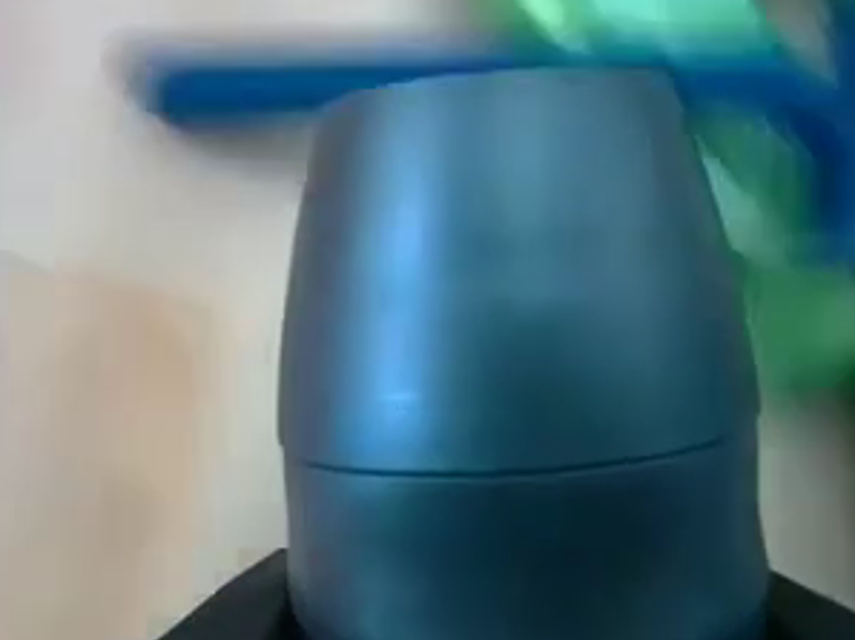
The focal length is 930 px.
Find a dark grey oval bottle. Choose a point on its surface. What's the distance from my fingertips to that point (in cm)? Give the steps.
Where the fingertips would meet: pixel (515, 594), depth ≈ 11.0 cm
Dark grey oval bottle: pixel (526, 555), depth ≈ 7.3 cm
Ahead = object depth - fingertip depth = 7.3 - 11.0 = -3.7 cm
Right of the fingertips ≈ -0.2 cm
Down from the fingertips ≈ -0.9 cm
Total distance = √(ahead² + right² + down²) = √((-3.7)² + (-0.2)² + (-0.9)²) = 3.8 cm
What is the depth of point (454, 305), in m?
0.074
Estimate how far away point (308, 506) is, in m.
0.083
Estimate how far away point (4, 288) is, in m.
0.151
